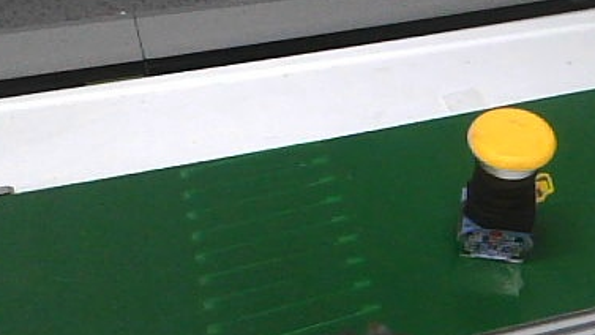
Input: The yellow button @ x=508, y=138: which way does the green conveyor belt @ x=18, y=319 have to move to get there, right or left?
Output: right
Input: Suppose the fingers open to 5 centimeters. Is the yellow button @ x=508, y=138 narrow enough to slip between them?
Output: yes
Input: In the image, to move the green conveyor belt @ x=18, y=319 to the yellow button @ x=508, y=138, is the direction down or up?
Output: up
